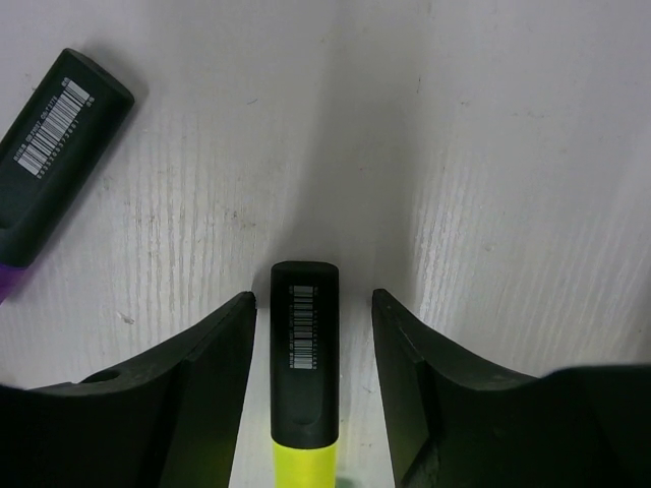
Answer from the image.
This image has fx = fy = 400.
Depth estimate for the yellow highlighter near (303, 376), please.
Answer: About 14.7 centimeters from the camera.
What is the Euclidean distance from the gripper fingertips to the purple highlighter near (56, 142)?
Answer: 9.8 centimeters, roughly.
L/R offset to the yellow highlighter near (303, 376) from the tips?
Answer: From here, 0.4 centimeters to the left.
